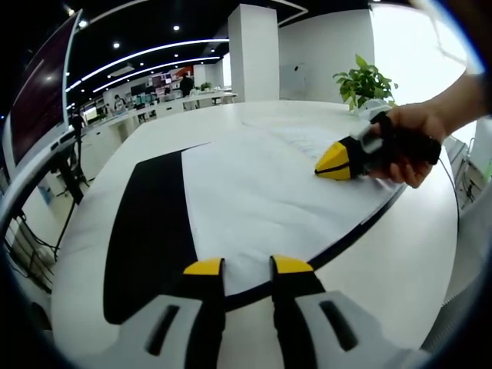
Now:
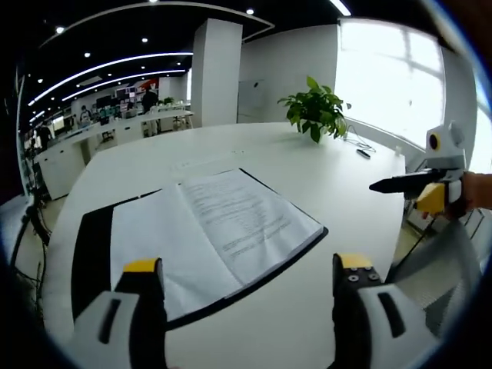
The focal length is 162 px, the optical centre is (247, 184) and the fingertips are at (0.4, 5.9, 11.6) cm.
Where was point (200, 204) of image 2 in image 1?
[291, 142]
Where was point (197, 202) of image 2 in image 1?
[287, 141]
